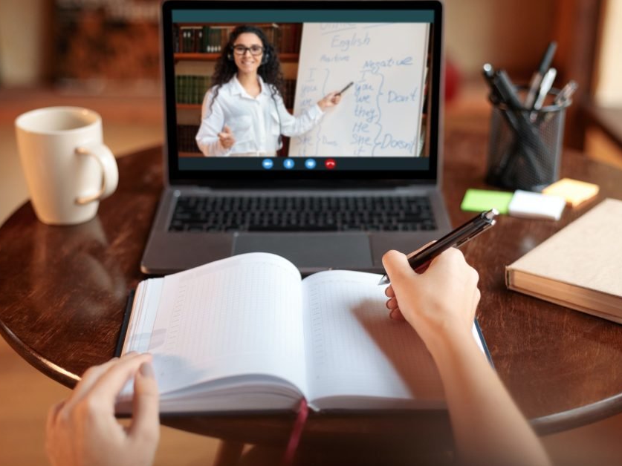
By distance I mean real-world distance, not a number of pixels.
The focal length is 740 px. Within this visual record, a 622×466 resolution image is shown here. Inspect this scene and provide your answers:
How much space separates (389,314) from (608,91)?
154 cm

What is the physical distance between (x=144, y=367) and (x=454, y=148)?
2.78 ft

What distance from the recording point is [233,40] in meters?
1.07

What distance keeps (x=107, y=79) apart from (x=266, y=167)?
3.98 feet

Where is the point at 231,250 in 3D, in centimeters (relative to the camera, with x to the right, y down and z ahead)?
(-10, 2, 97)

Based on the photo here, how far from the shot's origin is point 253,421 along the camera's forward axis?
677mm

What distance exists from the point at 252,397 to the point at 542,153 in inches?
26.6

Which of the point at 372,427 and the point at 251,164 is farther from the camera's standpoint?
the point at 251,164

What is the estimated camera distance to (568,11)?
2.04 meters

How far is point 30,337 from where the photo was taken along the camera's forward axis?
0.79m

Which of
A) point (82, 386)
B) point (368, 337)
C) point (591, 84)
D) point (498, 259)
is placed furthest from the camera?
point (591, 84)

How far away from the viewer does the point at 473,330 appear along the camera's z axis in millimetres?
787

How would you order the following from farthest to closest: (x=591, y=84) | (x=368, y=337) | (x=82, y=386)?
(x=591, y=84) > (x=368, y=337) > (x=82, y=386)

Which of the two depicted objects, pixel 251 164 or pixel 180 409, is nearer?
pixel 180 409

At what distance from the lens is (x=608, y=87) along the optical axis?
204 cm

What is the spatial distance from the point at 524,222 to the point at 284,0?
1.54 feet

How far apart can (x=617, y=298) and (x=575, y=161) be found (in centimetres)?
56

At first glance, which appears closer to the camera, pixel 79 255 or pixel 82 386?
pixel 82 386

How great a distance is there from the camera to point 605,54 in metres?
2.02

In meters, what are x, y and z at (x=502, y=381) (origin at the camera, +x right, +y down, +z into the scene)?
(0.18, 0.14, 0.71)

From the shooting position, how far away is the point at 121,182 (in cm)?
121

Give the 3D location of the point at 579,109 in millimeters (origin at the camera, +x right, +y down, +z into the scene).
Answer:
(748, -345, 2056)

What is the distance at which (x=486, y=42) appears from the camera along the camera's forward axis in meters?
2.20
